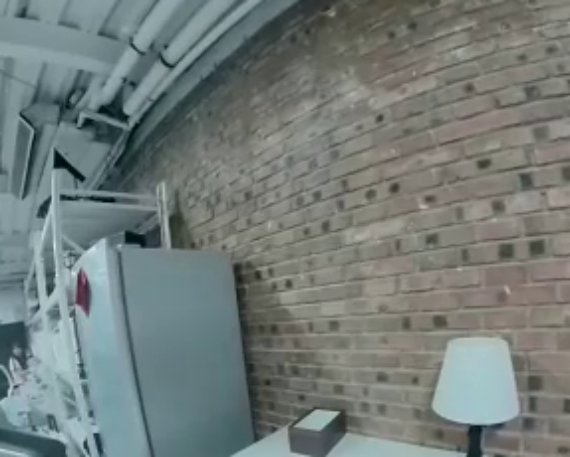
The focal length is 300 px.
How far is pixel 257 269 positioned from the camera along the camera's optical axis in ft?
4.21

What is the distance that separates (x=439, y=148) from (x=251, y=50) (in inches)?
42.24

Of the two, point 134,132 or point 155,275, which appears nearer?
point 155,275

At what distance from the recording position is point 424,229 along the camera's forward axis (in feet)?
2.82

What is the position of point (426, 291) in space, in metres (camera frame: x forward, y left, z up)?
(0.824, -0.415, -0.165)

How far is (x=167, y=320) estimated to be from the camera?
0.98 m

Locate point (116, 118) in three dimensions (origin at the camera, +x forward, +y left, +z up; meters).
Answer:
(1.903, 1.090, 0.787)

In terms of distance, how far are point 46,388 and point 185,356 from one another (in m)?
1.93

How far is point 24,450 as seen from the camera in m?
0.15

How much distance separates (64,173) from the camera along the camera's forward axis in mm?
1913

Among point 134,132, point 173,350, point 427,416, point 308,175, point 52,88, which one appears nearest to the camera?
point 427,416

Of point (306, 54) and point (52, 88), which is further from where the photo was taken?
point (52, 88)

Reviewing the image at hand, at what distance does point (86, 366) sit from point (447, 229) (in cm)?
142.4

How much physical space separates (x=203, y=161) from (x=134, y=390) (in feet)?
3.95

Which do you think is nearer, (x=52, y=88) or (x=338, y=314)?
(x=338, y=314)

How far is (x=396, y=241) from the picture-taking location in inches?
35.79

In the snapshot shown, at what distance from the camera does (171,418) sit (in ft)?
2.78

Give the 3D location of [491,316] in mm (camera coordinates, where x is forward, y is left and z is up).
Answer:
(693, -559, -202)

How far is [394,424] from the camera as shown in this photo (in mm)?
792

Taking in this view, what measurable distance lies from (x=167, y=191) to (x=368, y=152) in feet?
4.32

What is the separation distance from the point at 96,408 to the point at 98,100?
1707 mm

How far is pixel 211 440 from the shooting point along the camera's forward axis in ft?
3.04

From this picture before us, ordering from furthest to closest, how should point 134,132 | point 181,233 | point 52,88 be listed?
point 134,132, point 52,88, point 181,233
